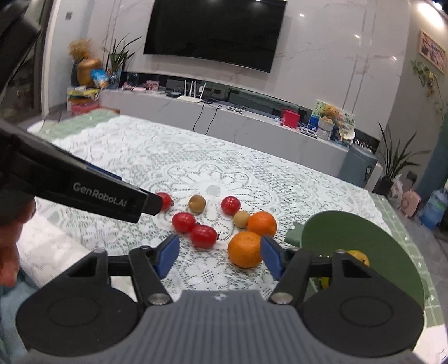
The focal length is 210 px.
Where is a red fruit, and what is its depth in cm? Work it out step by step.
Position in the image: (184, 221)
Opposite edges: (174, 227), (194, 217)
Span in the image = √((194 − 174)² + (227 − 217)²) = 22 px
Physical span ≈ 3.0 cm
Depth = focal length × physical span ÷ span in the image = 210 × 3.0 ÷ 22 = 28.6 cm
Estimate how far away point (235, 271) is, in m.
0.244
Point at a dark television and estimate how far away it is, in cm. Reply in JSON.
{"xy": [237, 32], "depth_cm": 137.3}
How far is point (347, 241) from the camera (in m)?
0.259
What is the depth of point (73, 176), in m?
0.078
